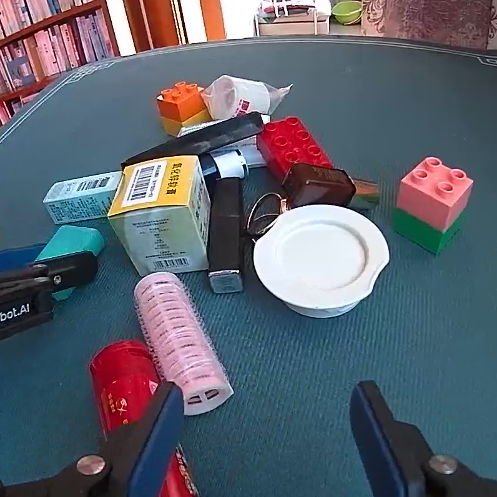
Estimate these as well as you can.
If the red cylindrical tube were nudged toward the picture's centre line, which way would it travel, right or left? Format: JSON -> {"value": "right"}
Going by the picture, should the red cylindrical tube be shifted right or left to make it more off-centre? Format: JSON -> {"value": "left"}
